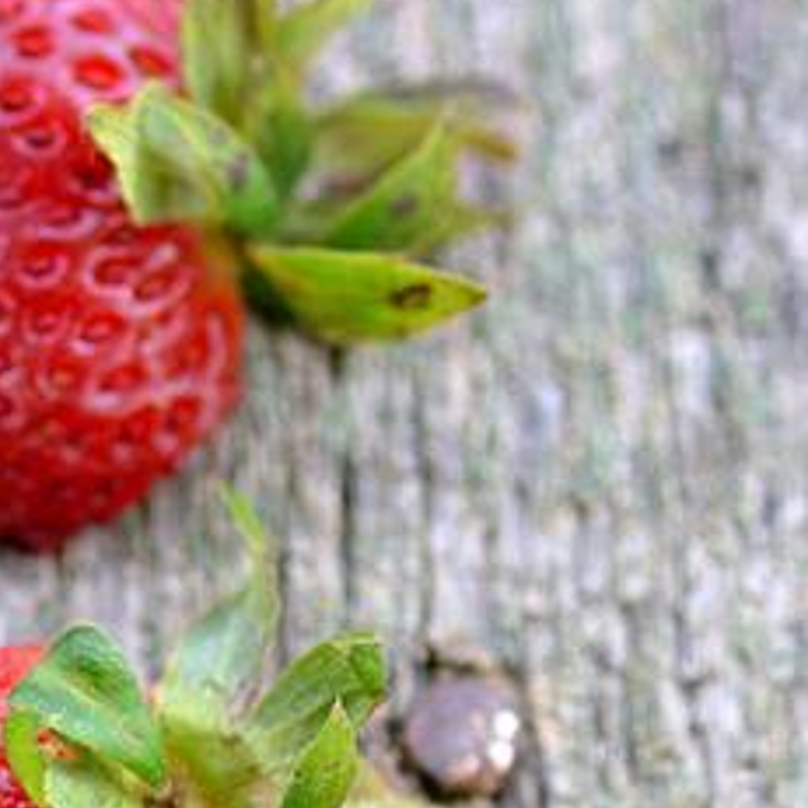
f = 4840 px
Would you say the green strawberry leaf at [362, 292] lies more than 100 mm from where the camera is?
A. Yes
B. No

A

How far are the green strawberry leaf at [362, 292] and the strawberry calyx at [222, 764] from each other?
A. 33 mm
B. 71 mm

A

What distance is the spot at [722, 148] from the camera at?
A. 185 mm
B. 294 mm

B

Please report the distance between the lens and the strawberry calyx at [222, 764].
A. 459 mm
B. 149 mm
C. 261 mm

C

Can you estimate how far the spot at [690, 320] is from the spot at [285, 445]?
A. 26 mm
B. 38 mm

A

